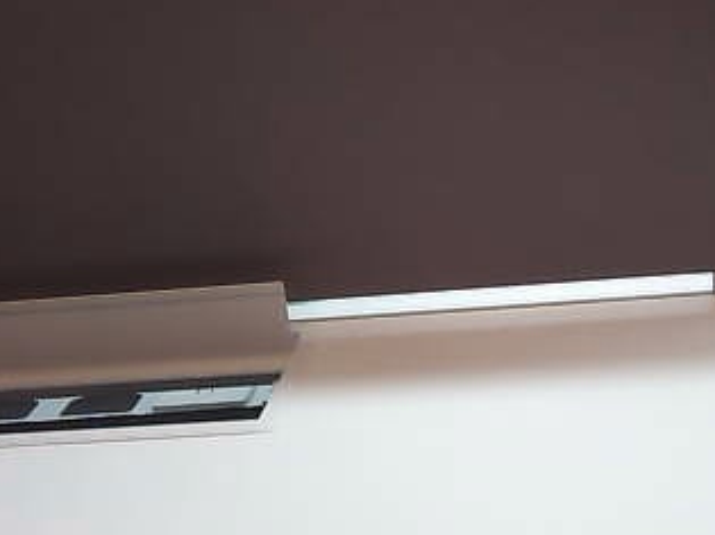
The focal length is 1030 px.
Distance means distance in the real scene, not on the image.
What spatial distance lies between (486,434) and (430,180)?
19.1 cm

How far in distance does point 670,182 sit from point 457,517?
0.284 meters

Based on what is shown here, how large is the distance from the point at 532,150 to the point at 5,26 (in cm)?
36.6

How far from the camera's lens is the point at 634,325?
0.713 m

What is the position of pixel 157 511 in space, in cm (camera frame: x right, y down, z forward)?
(-11.3, 14.0, 61.0)

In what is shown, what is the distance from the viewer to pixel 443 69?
0.681 metres

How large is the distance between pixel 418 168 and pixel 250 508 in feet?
0.852

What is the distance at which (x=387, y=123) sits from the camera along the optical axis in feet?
2.317

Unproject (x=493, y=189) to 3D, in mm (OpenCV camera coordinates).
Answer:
(95, -55, 713)

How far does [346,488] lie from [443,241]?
21.5 centimetres

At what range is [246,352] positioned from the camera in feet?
2.523

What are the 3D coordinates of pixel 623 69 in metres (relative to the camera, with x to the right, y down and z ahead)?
(0.173, -0.130, 0.658)

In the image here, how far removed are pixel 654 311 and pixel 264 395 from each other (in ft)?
0.930

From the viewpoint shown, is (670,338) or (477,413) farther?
(670,338)

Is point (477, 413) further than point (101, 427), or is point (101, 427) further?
point (101, 427)

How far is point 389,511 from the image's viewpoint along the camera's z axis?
1.869 ft

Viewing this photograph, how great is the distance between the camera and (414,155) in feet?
2.339

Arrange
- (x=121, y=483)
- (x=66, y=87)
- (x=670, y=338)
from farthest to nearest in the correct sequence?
(x=66, y=87) > (x=670, y=338) > (x=121, y=483)

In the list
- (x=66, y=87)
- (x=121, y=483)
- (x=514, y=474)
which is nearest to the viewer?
(x=514, y=474)

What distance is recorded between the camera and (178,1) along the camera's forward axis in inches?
27.42

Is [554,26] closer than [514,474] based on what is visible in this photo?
No

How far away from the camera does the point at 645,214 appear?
699mm

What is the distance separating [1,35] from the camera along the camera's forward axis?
732 mm
